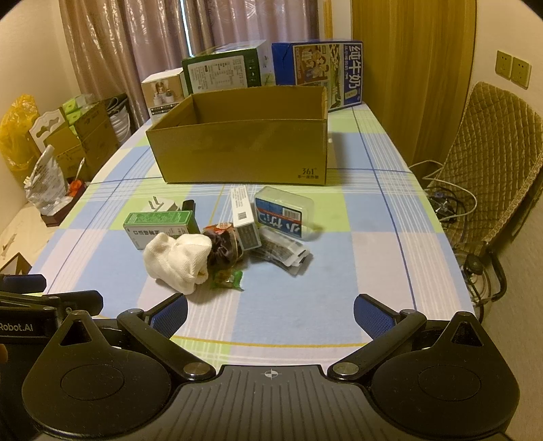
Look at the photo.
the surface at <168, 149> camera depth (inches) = 17.6
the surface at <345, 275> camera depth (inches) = 12.7
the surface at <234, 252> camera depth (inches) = 13.0
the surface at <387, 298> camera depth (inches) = 11.5
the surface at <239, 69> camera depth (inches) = 21.4
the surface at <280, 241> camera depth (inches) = 13.5
